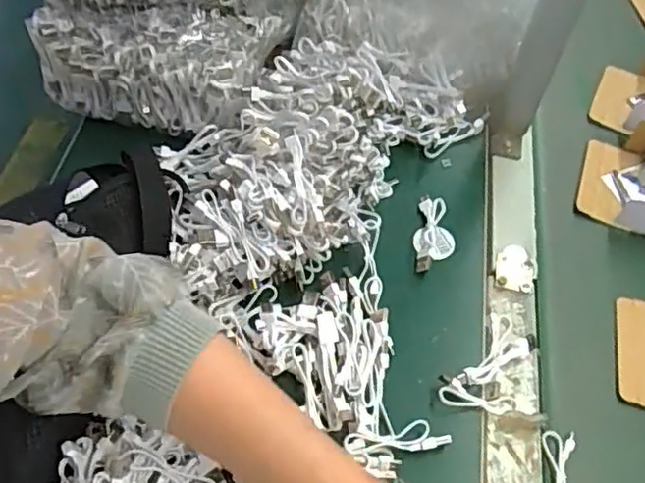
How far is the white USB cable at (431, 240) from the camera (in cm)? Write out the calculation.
Endpoints: (422, 198), (429, 269)
True size ≈ 6.1 cm
Apparent size = √((429 − 422)² + (269 − 198)²) = 71 px
Focal length ≈ 630 px
Distance = focal length × true size ÷ apparent size = 630 × 6.1 ÷ 71 = 54.1 cm
